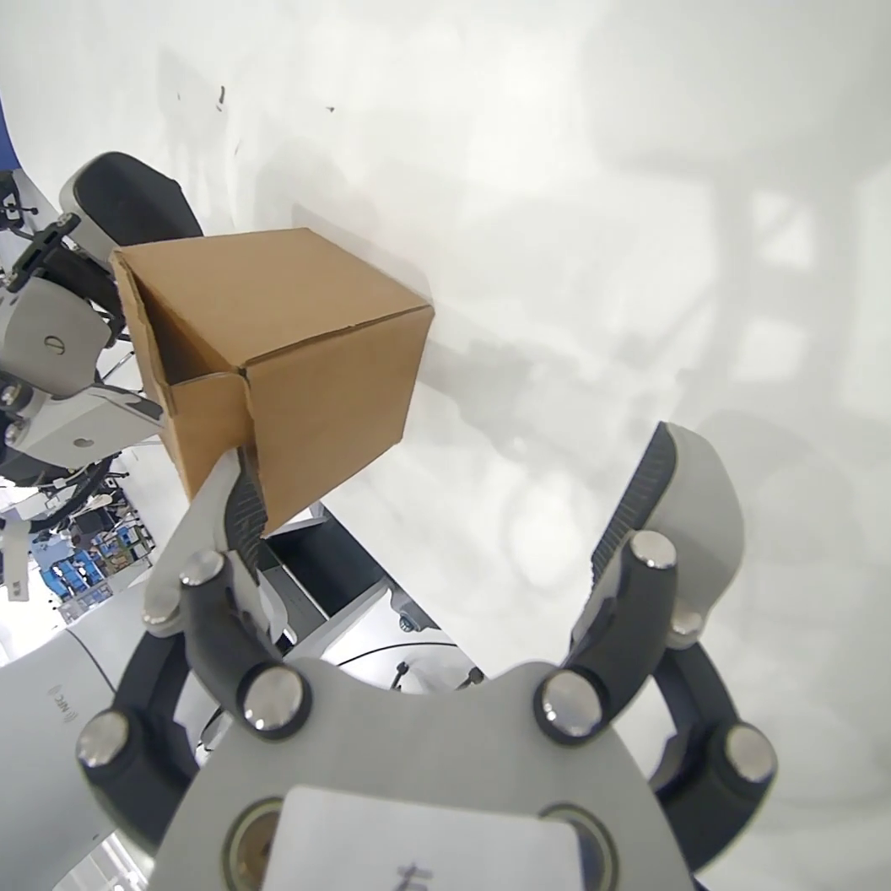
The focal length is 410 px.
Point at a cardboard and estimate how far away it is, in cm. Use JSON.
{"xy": [278, 344], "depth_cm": 11.3}
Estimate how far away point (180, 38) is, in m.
0.182
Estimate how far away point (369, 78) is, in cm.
13.6
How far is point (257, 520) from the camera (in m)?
0.104
